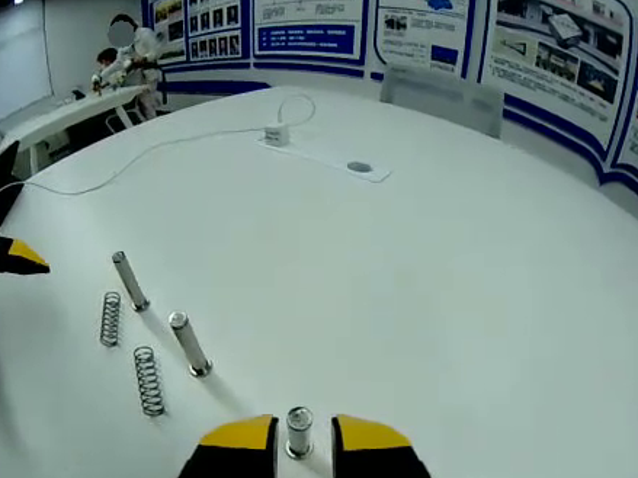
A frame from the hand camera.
nearer the camera, point (201, 433) or point (86, 167): Point (201, 433)
point (188, 426) depth: 15.7 centimeters
farther from lens, point (257, 53) or point (449, 408): Point (257, 53)
point (381, 391) compared to point (474, 257), nearer: Point (381, 391)
3D distance between point (381, 391) and point (188, 426): 13.2 centimeters
line length point (201, 433) to point (257, 53): 307.1 centimeters
